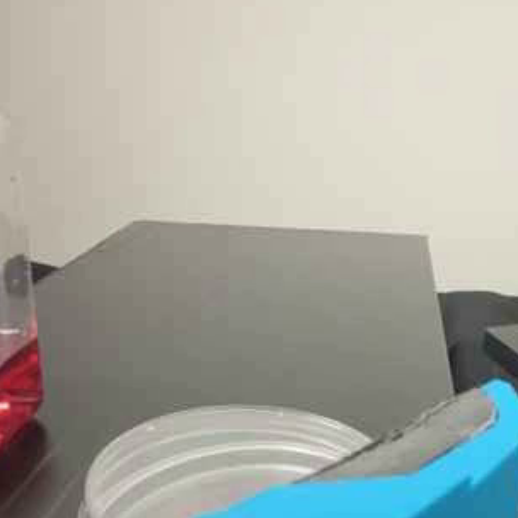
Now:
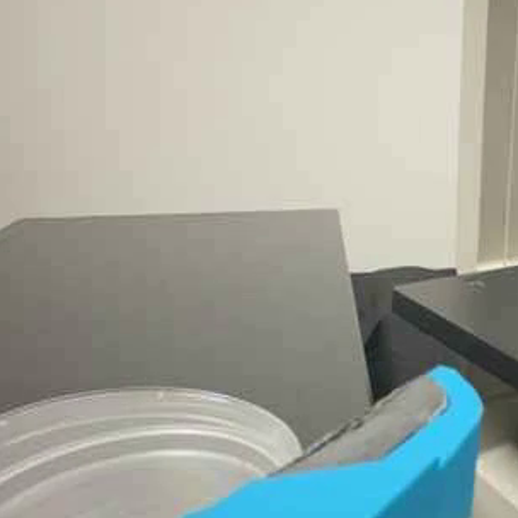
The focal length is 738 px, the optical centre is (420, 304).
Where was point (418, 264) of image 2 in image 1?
[497, 290]
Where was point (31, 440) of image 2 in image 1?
[168, 443]
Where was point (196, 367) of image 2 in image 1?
[300, 385]
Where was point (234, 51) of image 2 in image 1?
[340, 72]
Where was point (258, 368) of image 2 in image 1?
[355, 392]
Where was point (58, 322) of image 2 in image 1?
[178, 328]
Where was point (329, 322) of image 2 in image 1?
[420, 353]
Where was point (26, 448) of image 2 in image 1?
[164, 451]
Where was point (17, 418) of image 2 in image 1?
[160, 423]
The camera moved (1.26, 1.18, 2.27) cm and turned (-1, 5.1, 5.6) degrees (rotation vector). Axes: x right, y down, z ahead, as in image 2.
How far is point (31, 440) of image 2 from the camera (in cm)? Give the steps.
In image 1: (168, 443)
Lens distortion: too large to triangulate
Estimated depth: about 22.2 cm
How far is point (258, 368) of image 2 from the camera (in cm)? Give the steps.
In image 1: (355, 392)
Lens distortion: small
Without the rotation = (355, 392) rotated by (1, -5.1, -5.6) degrees = (297, 389)
Parallax in x = 297 - 258 = 39 px
Pixels from centre = 297 - 420 = -123 px
Depth = (focal length * move right - pixels from centre * move ahead) / parallax = (738 * 1.26 - (-123) * 2.27) / 39 = (929.88 - (-279.21)) / 39 = 1209.09 / 39 = 31.0 cm
